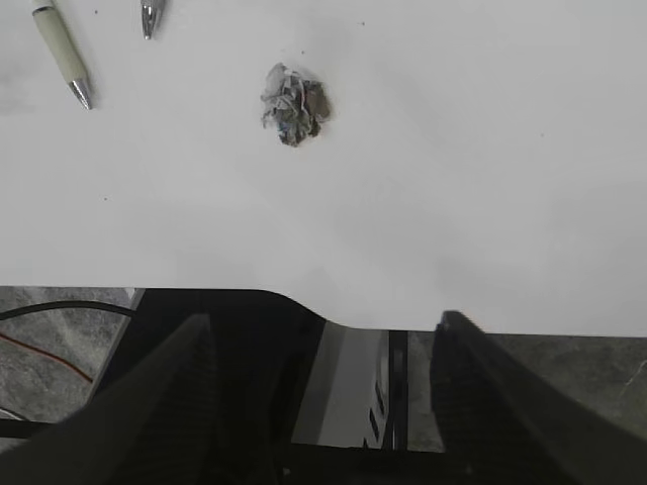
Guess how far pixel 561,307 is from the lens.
Pixel 561,307 has a depth from the camera of 278 millimeters.
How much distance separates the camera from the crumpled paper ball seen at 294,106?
The crumpled paper ball seen at 294,106 has a depth from the camera of 246 millimeters.
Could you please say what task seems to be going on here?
The gripper seems to be getting ready to pick up or tidy small items from a white table.
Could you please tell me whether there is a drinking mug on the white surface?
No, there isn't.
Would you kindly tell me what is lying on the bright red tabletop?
The tabletop is actually white, and a small crumpled wad and parts of two pens are on it.
